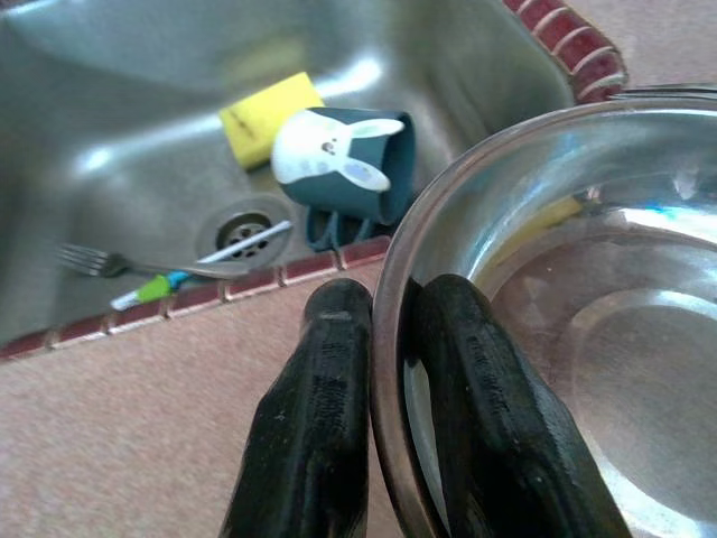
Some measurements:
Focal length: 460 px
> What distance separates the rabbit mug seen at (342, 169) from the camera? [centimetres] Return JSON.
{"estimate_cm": 30.9}
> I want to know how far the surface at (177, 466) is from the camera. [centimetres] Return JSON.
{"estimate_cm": 12.3}
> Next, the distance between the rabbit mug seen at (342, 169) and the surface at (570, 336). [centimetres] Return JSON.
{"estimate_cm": 21.3}
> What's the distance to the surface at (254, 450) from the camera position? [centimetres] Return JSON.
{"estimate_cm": 5.9}
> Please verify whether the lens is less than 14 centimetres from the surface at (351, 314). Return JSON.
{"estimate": true}
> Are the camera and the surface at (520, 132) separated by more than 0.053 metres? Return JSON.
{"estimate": true}
